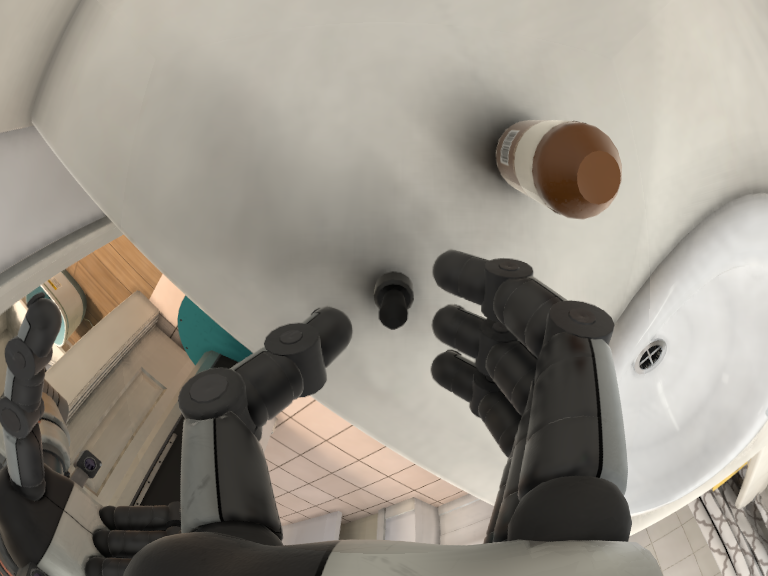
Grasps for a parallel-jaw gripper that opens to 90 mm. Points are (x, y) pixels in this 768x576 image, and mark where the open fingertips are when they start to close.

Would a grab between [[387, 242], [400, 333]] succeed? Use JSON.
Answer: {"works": true}

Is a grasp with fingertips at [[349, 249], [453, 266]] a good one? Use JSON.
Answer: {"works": false, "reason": "slips"}

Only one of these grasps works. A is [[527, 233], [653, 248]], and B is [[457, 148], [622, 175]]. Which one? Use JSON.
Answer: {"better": "B", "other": "slips"}

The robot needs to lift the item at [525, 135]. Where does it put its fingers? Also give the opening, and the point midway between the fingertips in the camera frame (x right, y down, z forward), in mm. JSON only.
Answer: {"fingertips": [[519, 255], [573, 67]], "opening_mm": 76, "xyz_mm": [60, -46, 107]}

